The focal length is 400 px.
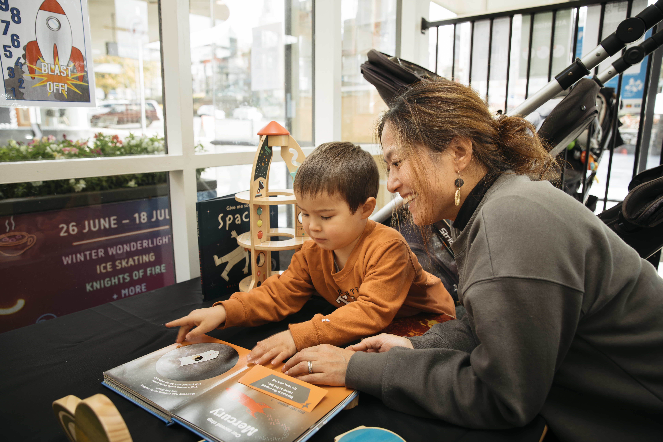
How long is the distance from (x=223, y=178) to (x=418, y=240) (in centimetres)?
96

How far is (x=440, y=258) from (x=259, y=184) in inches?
32.6

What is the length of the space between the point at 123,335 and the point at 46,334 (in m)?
0.19

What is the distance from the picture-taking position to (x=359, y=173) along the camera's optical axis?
1.07 m

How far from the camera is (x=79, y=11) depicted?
1282 mm

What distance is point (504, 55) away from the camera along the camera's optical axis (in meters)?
2.62

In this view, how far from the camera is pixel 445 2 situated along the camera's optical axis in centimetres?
315

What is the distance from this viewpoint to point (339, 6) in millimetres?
2195

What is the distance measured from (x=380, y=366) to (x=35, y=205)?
1.26 meters

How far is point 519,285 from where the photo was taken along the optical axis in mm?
608

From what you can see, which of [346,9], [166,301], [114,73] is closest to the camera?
[166,301]

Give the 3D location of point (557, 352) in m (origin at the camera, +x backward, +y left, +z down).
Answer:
(-0.64, -0.36, 0.21)

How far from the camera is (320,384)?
75 centimetres

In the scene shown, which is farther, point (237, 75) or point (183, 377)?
point (237, 75)

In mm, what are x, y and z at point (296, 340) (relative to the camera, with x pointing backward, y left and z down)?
(-895, 78, 266)

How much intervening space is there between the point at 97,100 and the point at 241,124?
0.74 meters

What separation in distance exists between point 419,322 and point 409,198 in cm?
39

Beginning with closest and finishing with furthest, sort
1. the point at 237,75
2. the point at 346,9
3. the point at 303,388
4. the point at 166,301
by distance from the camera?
the point at 303,388, the point at 166,301, the point at 237,75, the point at 346,9

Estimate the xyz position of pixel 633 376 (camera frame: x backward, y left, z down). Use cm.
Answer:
(-67, -50, 26)

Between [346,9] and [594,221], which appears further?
[346,9]

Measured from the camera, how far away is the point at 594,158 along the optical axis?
2.40 metres

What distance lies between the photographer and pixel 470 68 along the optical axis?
2.70m

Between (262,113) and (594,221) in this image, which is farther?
(262,113)
